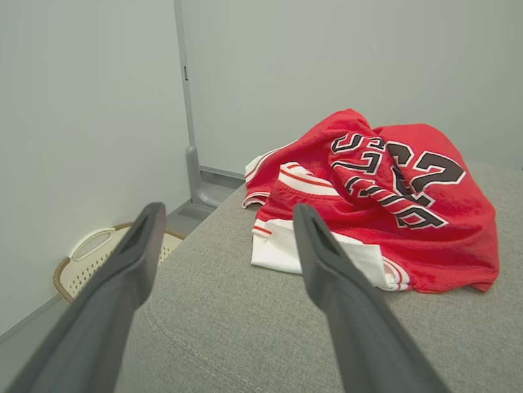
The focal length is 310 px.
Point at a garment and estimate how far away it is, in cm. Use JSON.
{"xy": [384, 201], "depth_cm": 29.5}
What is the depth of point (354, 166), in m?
0.336
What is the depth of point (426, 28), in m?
0.662
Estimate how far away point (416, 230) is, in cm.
27.9
